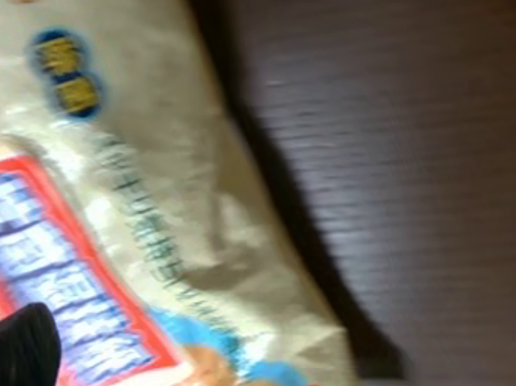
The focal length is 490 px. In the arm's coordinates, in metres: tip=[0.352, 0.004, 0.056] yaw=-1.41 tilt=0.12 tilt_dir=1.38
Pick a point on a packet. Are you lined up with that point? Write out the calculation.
Packet: pixel (26, 127)
Going straight down, the gripper lands at: (314, 183)
Gap right in the image ≈ -0.067 m
Gap up in the image ≈ 0.030 m
Image right, in the arm's axes = (cos(yaw), sin(yaw)) = (cos(-1.41), sin(-1.41)) = (0.160, -0.987)
Image up, in the arm's axes = (-sin(yaw), cos(yaw)) = (0.987, 0.160)
Move = gap right × image right + gap up × image up = -0.067 × (0.160, -0.987) + 0.030 × (0.987, 0.160) = (0.019, 0.071) m
New position = tip + move = (0.352, 0.004) + (0.019, 0.071) = (0.371, 0.075) m
Length of the move = √(0.019² + 0.071²) = 0.073 m
Lined up (within 0.02 m)? 0.073 ≥ 0.02, so no
